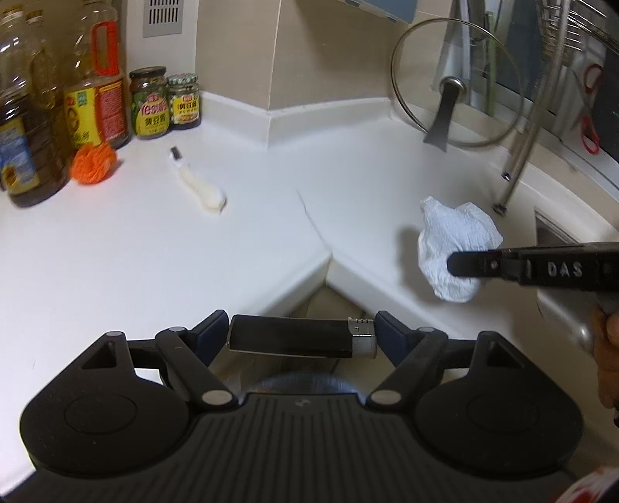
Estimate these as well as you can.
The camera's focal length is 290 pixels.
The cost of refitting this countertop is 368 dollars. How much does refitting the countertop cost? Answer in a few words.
368 dollars
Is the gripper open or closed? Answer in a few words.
Partly open, gripping an object
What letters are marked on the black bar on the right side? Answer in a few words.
DAS
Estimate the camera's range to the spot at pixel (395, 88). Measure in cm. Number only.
60.8
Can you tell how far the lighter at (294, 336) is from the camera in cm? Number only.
13.2
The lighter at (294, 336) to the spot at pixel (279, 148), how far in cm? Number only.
34.9
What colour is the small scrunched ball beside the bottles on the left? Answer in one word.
Orange
